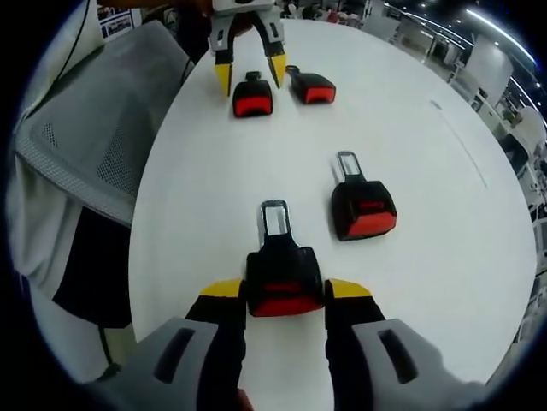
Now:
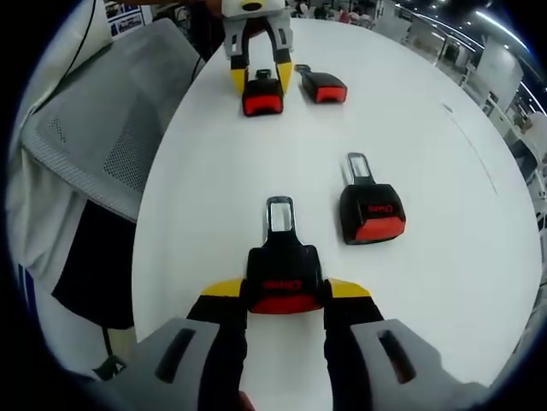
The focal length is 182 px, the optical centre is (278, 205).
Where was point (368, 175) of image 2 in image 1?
[359, 172]
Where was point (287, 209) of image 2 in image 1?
[282, 212]
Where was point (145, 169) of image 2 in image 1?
[137, 173]
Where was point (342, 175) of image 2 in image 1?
[333, 174]
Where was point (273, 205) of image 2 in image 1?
[267, 208]
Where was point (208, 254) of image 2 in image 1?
[204, 256]
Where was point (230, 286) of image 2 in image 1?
[228, 286]
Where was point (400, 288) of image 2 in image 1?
[395, 283]
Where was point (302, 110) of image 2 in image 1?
[292, 111]
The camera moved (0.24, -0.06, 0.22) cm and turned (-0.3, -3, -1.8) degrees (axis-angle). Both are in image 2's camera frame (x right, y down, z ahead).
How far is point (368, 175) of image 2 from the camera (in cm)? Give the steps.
Match in image 1: (359, 172)
Lens distortion: too large to triangulate
Estimated depth ≈ 16.1 cm
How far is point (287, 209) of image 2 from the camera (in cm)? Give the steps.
Match in image 1: (282, 212)
Lens distortion: small
With the camera's turn undone = (282, 212) rotated by (0.3, 3, 1.8) degrees = (291, 211)
Parallax in x = 291 − 287 = 4 px, too small to triangulate
Estimated depth ≈ 15.2 cm
